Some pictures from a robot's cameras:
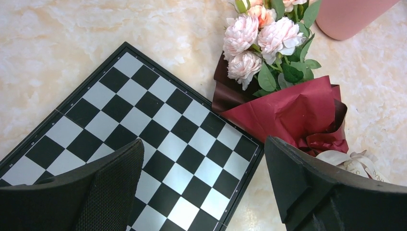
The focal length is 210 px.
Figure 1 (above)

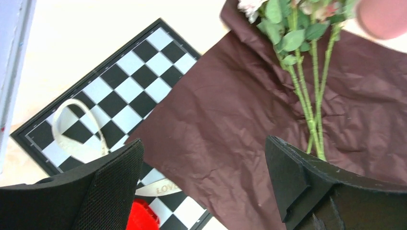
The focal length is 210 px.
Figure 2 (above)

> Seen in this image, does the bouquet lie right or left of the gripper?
right
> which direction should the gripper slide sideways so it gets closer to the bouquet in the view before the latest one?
right
